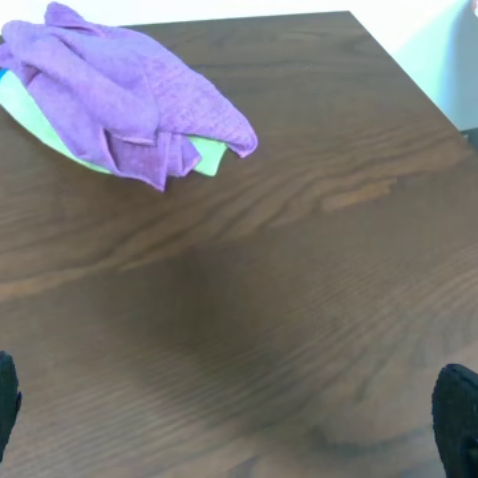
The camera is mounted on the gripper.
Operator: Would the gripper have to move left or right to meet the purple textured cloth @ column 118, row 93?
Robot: Left, no doubt.
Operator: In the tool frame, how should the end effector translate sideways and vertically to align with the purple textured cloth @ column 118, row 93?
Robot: The gripper should go 9.2 centimetres to the left and 3.0 centimetres up.
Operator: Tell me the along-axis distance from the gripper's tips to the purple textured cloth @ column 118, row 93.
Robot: Looks like 31.4 centimetres.
